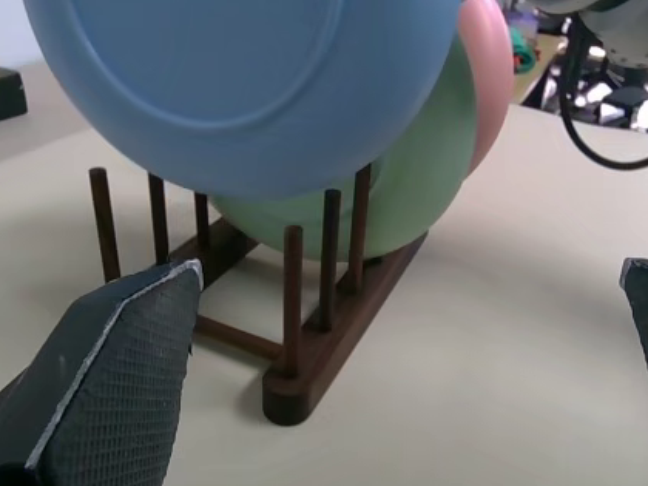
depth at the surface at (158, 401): 83 mm
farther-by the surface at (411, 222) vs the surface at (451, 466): 74 mm
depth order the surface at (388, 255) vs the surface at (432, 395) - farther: The surface at (388, 255)
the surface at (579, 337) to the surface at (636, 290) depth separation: 240 mm
